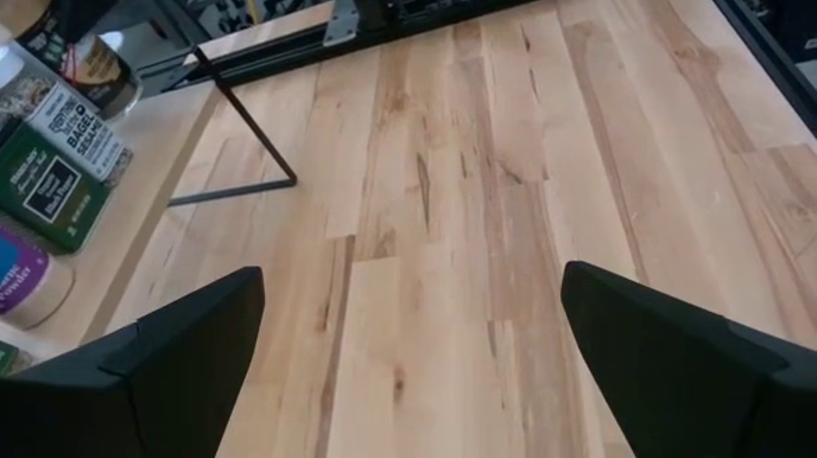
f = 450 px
**Question:** Which side edge, right or left, could the tan-lidded spice jar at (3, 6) reach only after the longer sideways trip?
**Answer:** Right

**Question:** If the tan-lidded spice jar were shoved to the left across the picture, would it head toward the middle or the edge?
**Answer:** The edge

**Question:** Compared with panning left, does panning the camera right carry more or less chance of the green tin at (13, 174) blocking the middle of the view?
**Answer:** Less

